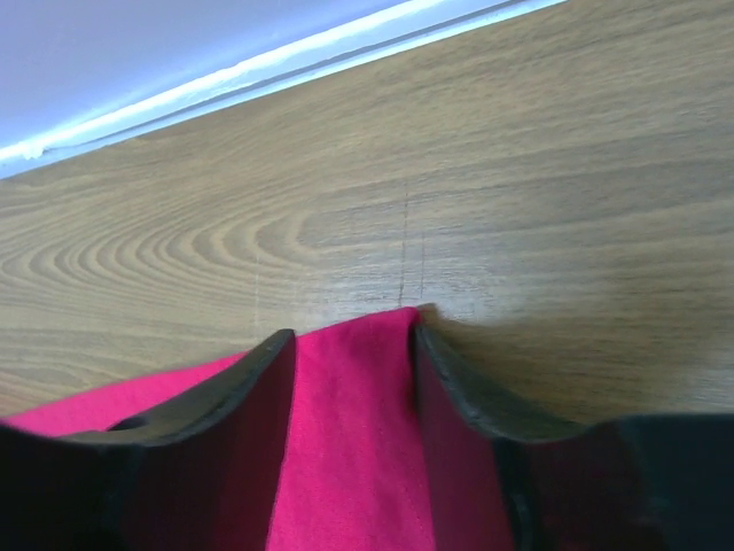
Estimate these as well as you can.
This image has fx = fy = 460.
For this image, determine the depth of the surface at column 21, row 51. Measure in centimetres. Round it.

20 cm

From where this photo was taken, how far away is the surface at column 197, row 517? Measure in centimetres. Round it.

7 cm

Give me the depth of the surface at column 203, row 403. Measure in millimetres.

85 mm

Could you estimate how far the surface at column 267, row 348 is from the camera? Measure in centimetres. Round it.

12 cm

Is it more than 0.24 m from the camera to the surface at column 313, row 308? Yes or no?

No

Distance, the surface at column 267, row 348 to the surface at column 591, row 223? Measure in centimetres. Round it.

10 cm

